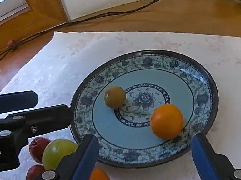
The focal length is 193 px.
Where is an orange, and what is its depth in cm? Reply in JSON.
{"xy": [166, 121], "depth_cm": 17.5}
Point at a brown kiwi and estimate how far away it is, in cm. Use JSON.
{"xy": [115, 96], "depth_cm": 22.0}
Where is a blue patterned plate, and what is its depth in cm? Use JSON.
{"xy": [205, 81], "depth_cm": 22.6}
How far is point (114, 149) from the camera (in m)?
0.191
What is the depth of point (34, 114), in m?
0.115
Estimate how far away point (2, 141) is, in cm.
7.5
